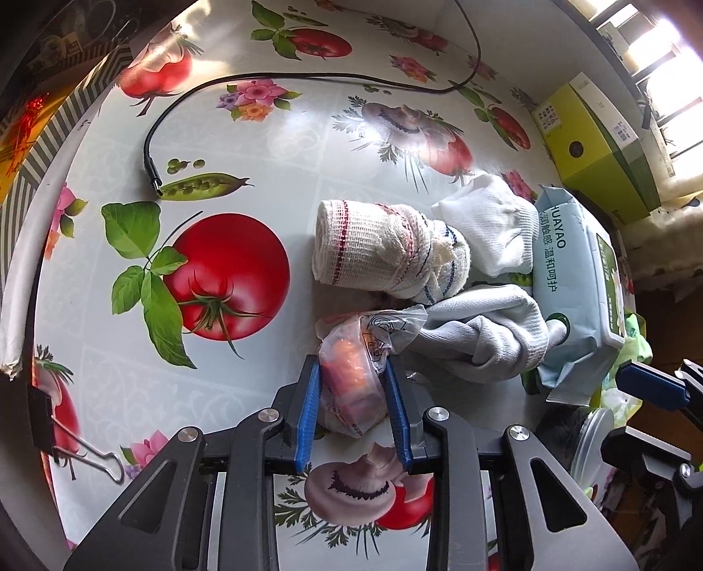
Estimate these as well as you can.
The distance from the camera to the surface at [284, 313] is 13.3 cm.
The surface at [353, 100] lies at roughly 17.3 cm from the camera.
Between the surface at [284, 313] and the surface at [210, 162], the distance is 10.3 cm.
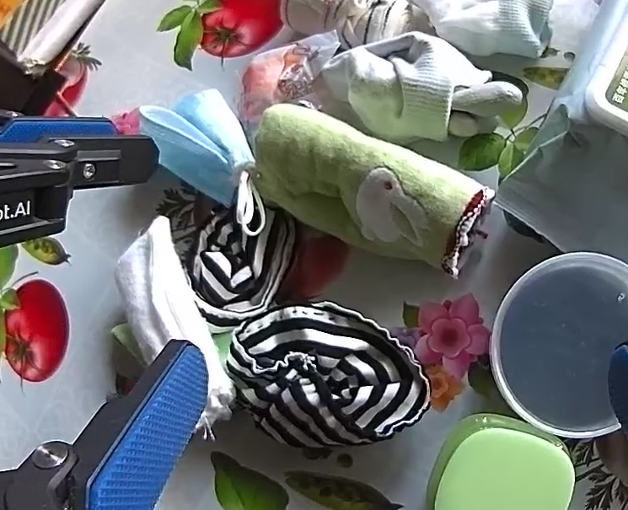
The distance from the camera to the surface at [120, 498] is 8.3 cm.
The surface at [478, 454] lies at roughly 16.9 cm from the camera.
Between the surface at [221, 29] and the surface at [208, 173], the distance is 13.1 cm.
